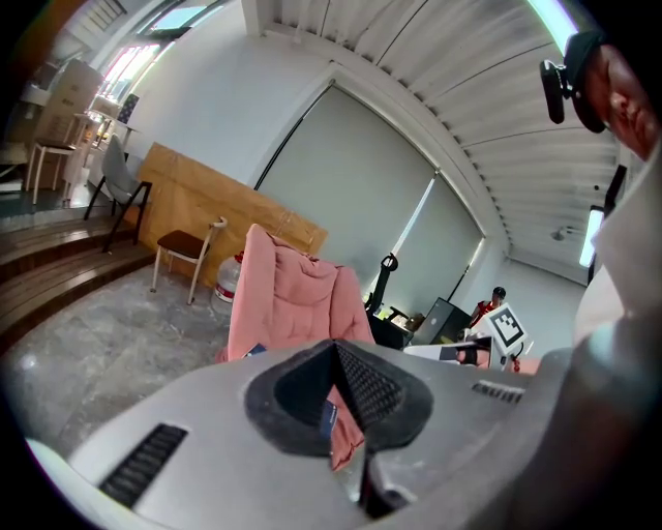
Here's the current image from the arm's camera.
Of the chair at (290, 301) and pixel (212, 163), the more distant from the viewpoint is pixel (212, 163).
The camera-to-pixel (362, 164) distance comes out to 151 centimeters.
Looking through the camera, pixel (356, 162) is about 149 centimeters away.
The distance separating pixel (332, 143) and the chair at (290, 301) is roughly 161 centimeters.
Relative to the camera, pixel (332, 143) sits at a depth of 139 centimeters.
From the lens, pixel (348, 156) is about 146 centimeters away.
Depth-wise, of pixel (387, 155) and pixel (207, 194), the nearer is pixel (207, 194).
